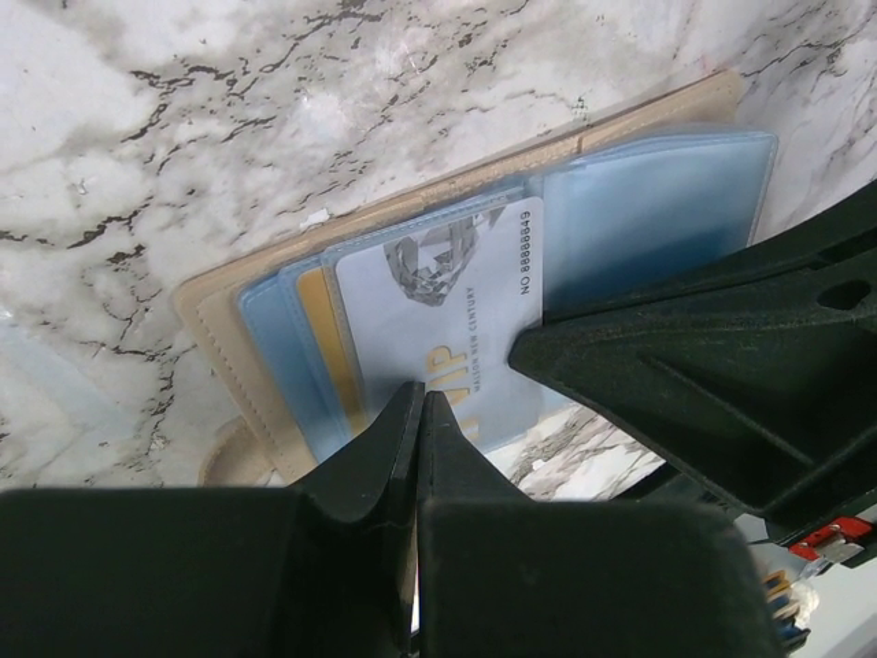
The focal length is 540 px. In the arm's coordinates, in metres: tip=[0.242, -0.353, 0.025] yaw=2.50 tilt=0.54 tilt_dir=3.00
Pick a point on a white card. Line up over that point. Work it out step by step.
White card: pixel (440, 300)
Going straight down, the gripper lands at: (401, 378)
Offset right in the image ≈ 0.010 m
Offset up in the image ≈ 0.029 m
Image right, in the arm's axes = (cos(yaw), sin(yaw)) = (cos(2.50), sin(2.50)) = (-0.801, 0.598)
Image up, in the arm's axes = (-sin(yaw), cos(yaw)) = (-0.598, -0.801)
Move = offset right · image right + offset up · image up = 0.010 · (-0.801, 0.598) + 0.029 · (-0.598, -0.801) = (-0.025, -0.017) m
Target = tip + move = (0.242, -0.353) + (-0.025, -0.017) = (0.217, -0.370) m
Length of the move = √((-0.025)² + (-0.017)²) = 0.030 m
Already lined up (within 0.02 m)? 0.030 ≥ 0.02, so no
